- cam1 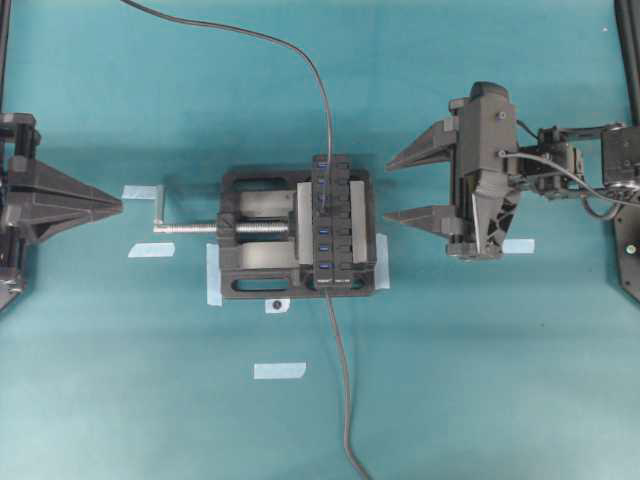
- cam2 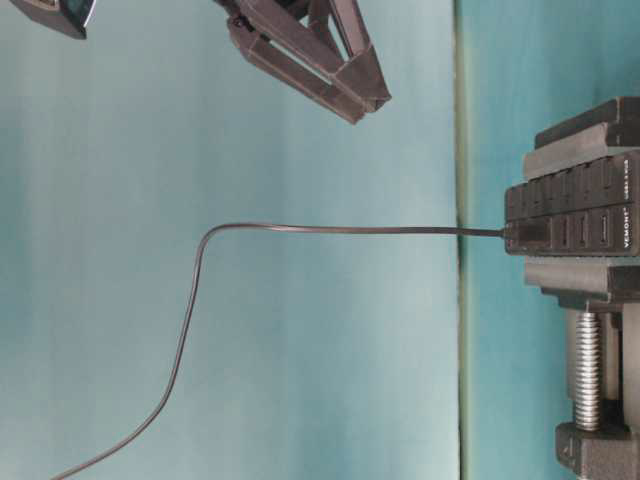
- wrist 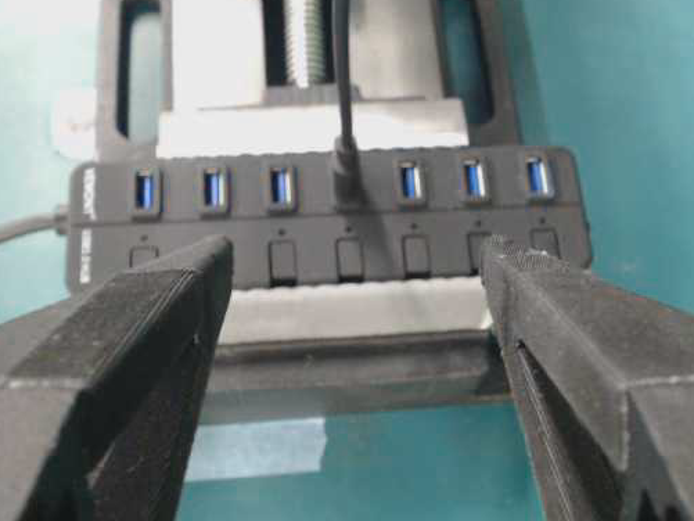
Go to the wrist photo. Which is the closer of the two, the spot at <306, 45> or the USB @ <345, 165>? USB @ <345, 165>
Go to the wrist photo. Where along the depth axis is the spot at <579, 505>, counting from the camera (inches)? 4.7
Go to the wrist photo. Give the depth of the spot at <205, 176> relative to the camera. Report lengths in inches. 11.3
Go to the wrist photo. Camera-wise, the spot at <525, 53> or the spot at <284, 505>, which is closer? spot at <284, 505>
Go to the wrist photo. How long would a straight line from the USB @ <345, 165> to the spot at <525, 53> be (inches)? 5.4
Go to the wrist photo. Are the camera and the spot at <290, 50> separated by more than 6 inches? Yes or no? yes
